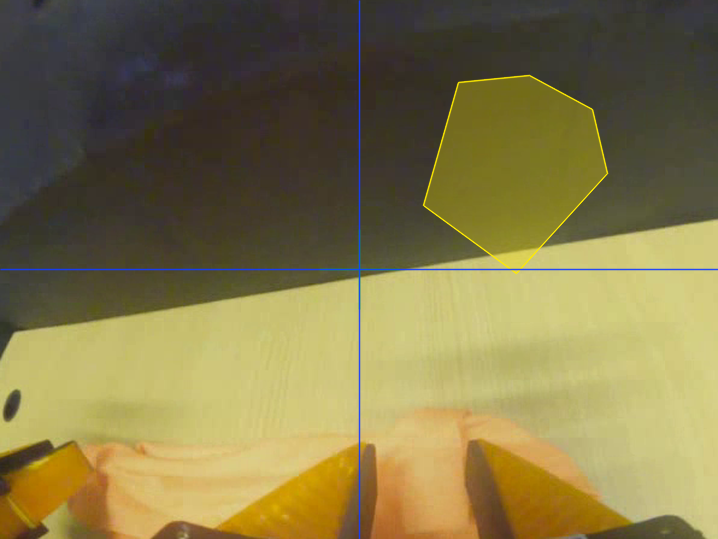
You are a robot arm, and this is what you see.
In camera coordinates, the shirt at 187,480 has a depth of 22 centimeters.
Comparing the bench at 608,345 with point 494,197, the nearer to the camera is the bench at 608,345.
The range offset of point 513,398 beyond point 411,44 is 3 centimeters.
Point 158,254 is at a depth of 35 centimeters.
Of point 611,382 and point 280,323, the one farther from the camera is point 280,323.
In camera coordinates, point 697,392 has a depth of 17 centimeters.
